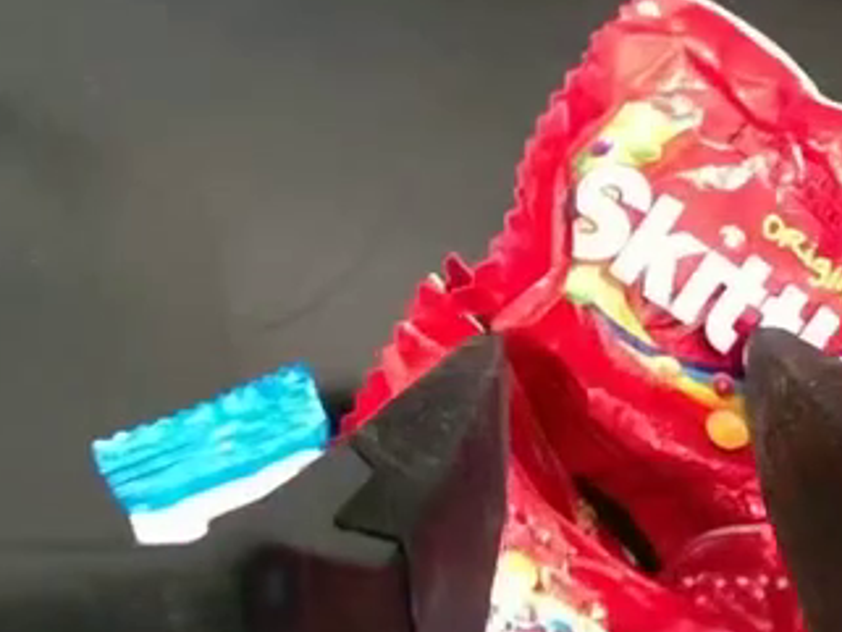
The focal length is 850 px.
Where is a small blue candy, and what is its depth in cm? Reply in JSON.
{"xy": [211, 439], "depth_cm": 12.0}
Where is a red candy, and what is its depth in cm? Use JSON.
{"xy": [809, 184], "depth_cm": 11.5}
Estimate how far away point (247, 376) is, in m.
0.132
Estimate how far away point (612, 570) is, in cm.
10.6
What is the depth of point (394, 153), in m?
0.139
